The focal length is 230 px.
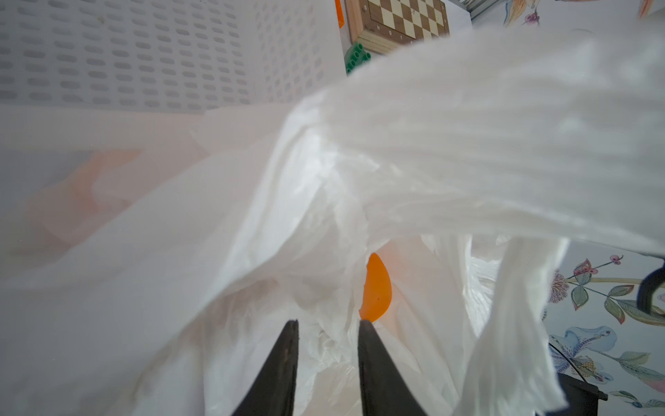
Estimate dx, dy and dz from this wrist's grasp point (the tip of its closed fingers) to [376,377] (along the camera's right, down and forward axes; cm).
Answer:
(1.4, -0.4, -2.8)

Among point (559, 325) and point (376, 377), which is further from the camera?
point (559, 325)

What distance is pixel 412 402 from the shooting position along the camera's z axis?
0.190 ft

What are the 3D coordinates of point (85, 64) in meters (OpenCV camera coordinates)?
(-0.188, -0.098, 0.178)

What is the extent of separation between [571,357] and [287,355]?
87.6 cm

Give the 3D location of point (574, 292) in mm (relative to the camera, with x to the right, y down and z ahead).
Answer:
(599, 206, 569)

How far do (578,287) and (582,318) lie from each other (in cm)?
7.2

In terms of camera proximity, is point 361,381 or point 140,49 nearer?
point 361,381

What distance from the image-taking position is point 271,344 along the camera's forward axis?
16.3 centimetres

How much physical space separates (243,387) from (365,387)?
0.131 m

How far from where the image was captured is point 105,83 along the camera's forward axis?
183 mm

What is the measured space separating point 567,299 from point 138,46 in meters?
0.918

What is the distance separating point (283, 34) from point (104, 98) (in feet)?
0.507

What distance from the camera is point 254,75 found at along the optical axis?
0.252 m

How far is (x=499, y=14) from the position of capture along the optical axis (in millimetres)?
602

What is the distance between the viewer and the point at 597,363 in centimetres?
55.6

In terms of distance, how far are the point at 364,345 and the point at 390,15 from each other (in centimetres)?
42.5

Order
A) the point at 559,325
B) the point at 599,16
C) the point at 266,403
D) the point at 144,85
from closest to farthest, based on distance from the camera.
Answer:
the point at 266,403
the point at 144,85
the point at 599,16
the point at 559,325

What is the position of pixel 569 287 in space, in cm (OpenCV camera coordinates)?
(59.4, 19.8, 57.3)

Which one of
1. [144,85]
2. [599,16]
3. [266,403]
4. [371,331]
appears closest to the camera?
[266,403]

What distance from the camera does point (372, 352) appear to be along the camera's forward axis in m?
0.073

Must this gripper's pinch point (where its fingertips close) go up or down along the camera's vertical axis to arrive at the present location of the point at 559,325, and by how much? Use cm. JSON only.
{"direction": "down", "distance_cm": 24.7}

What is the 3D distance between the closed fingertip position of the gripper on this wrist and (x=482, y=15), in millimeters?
857

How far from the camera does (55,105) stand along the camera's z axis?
0.169 meters

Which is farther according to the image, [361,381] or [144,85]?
[144,85]

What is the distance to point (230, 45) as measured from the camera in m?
0.241

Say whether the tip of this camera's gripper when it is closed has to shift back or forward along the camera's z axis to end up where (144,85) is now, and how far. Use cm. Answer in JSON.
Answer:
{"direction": "forward", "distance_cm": 10.3}
